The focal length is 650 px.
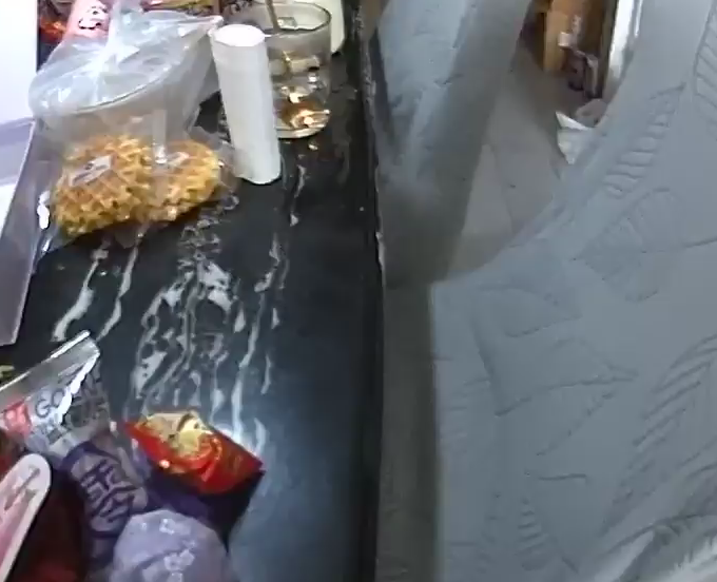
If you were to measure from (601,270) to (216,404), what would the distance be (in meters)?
0.35

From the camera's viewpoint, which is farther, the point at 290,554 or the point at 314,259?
the point at 314,259

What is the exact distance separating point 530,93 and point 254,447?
208.5cm

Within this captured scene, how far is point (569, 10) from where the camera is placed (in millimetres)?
2067

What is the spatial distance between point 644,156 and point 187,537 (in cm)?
46.8

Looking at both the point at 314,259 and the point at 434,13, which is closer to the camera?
the point at 314,259

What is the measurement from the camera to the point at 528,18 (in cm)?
236.3

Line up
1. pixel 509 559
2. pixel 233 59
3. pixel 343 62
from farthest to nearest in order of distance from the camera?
pixel 343 62 → pixel 509 559 → pixel 233 59

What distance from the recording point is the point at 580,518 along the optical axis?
0.45 meters

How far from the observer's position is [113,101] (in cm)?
47.6

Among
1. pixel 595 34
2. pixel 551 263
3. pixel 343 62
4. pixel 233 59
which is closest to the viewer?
pixel 233 59

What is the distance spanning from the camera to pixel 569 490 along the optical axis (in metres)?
0.47

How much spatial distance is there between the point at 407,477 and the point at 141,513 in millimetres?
386

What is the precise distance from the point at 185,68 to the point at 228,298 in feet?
0.68

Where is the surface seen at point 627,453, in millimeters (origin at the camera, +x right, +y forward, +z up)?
(201, 435, -103)

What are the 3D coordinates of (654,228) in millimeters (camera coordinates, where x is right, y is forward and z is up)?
(241, 487, 60)

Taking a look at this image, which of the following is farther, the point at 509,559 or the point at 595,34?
the point at 595,34

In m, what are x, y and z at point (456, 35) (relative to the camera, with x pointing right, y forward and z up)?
(0.118, 0.663, 0.275)

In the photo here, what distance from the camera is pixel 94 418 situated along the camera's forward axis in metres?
0.29

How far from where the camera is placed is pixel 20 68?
0.53 m

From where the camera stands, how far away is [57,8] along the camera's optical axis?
72.0cm

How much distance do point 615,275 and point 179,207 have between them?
13.99 inches

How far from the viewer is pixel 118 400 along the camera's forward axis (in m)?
0.38
